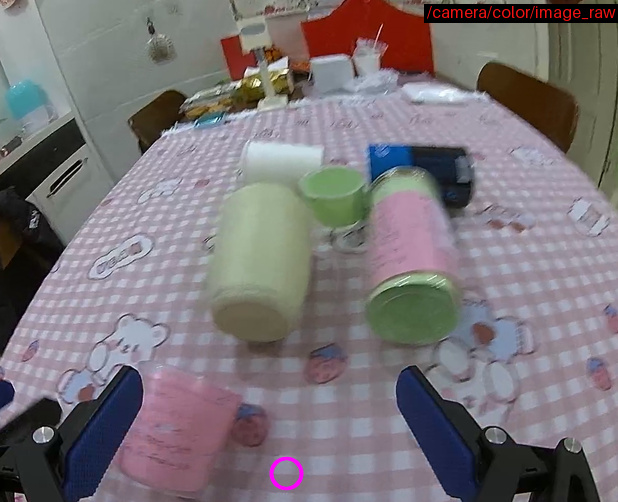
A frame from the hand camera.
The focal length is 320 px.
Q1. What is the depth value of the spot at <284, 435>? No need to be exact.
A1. 175 mm.

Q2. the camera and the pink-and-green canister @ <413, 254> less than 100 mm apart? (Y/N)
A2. N.

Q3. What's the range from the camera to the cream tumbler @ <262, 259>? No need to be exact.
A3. 201 mm.

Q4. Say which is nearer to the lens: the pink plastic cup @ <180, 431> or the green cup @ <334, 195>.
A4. The pink plastic cup.

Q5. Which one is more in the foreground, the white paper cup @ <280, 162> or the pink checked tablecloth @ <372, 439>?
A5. The pink checked tablecloth.

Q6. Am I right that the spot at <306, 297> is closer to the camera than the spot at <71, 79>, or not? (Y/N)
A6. Y.

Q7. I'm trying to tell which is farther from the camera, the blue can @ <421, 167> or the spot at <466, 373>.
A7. The blue can @ <421, 167>.

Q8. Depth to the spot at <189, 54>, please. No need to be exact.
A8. 1016 mm.

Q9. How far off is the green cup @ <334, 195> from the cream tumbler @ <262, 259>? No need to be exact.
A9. 117 mm.

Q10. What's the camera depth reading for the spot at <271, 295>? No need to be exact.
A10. 189 mm.

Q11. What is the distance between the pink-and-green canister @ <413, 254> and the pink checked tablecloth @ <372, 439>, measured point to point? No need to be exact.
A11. 115 mm.

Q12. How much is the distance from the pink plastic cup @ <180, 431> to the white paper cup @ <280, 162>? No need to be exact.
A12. 284 mm.

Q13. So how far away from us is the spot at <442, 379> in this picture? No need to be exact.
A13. 188 mm.

